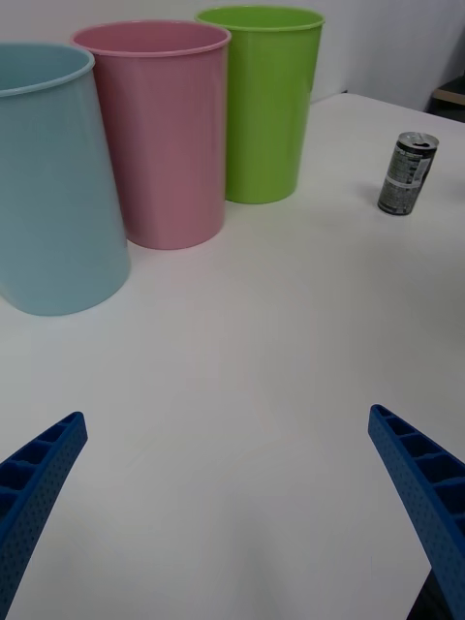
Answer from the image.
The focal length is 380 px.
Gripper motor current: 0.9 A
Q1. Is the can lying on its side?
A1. No, the can is standing upright.

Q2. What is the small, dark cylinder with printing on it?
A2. A drink can

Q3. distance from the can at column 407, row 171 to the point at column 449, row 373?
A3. 27.9 cm.

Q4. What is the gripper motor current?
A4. The gripper motor current is 0.9 A.

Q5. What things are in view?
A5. Three bins, a drink can and blue gripper fingers

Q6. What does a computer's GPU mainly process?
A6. Graphics and parallel calculations

